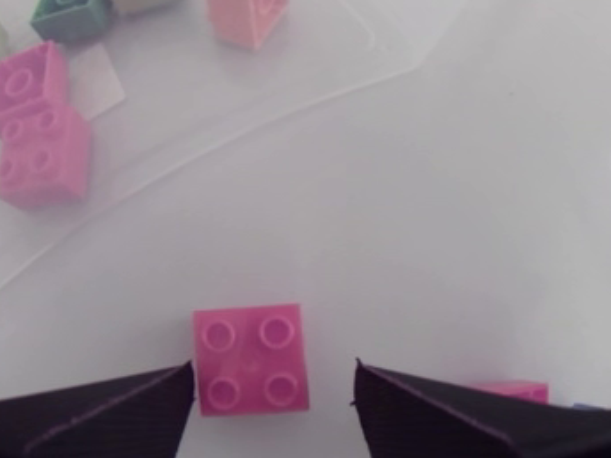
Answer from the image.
Prompt: Someone faces the lens and wants the pink duplo brick seen at (247, 339). Starting from the teal brick seen at (73, 6), which way should they reach, their left or right?
A) left
B) right
Response: A) left

Prompt: If we cropped this photo down to only its right half, would the teal brick seen at (73, 6) still be in it?
A) no
B) yes
Response: A) no

